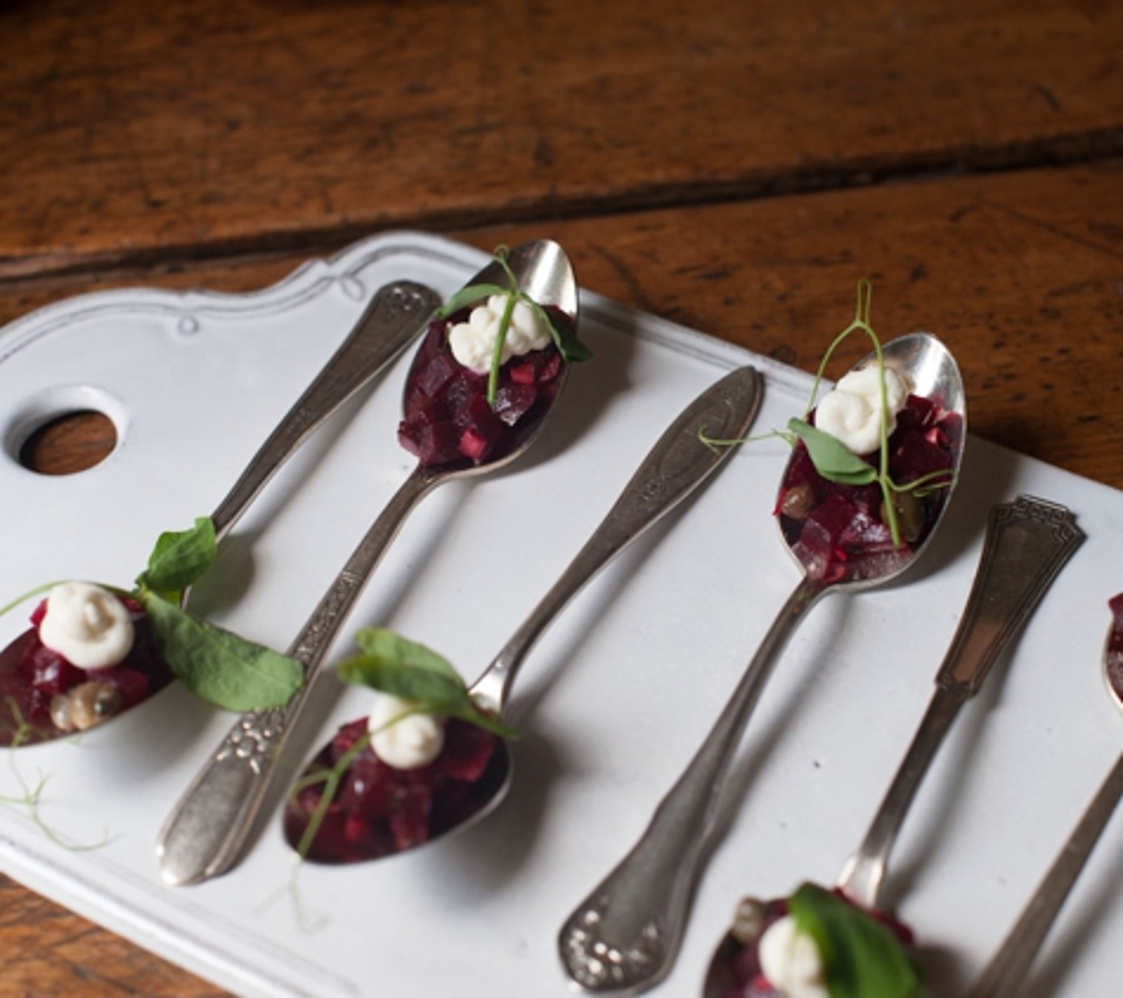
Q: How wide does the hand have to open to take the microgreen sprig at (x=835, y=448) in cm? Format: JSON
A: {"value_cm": 3.4}
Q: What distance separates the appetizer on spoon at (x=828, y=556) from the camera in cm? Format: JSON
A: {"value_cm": 37.4}
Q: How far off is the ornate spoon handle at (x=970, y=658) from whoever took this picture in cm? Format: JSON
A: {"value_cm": 36.5}
